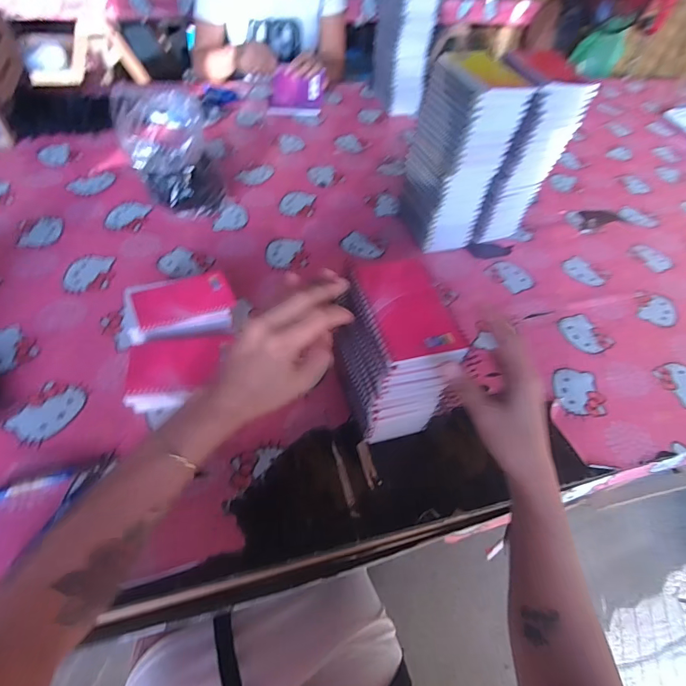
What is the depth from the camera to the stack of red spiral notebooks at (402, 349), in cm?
49.0
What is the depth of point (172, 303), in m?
0.561
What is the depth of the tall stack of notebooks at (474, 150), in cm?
70.8
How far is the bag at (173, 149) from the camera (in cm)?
71.9
